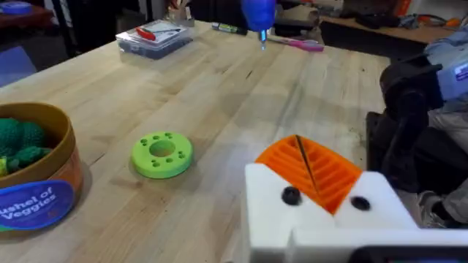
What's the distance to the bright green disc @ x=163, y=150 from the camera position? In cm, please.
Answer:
Approximately 41.0 cm.
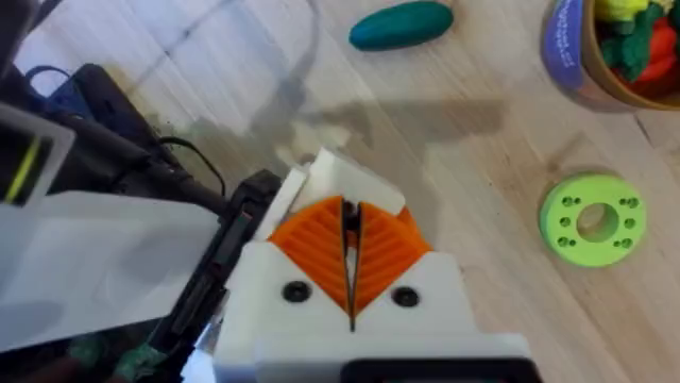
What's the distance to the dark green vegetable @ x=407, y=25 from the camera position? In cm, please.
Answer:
Approximately 32.4 cm.
